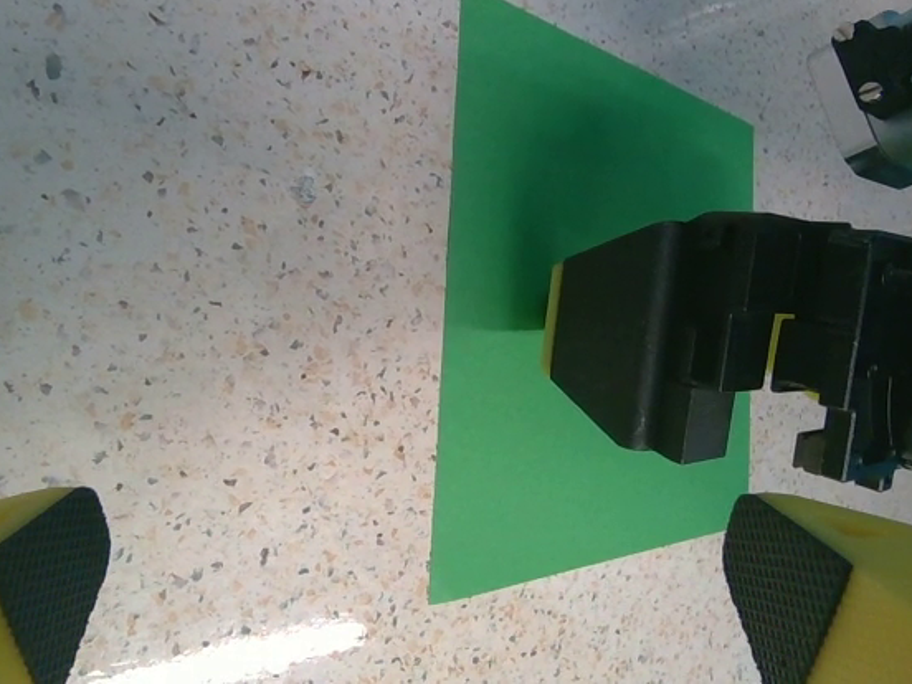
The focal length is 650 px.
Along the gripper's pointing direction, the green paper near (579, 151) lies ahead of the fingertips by 171 millimetres.
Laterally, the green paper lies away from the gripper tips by 61 millimetres to the right.
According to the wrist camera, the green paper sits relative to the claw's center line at 9 millimetres up.
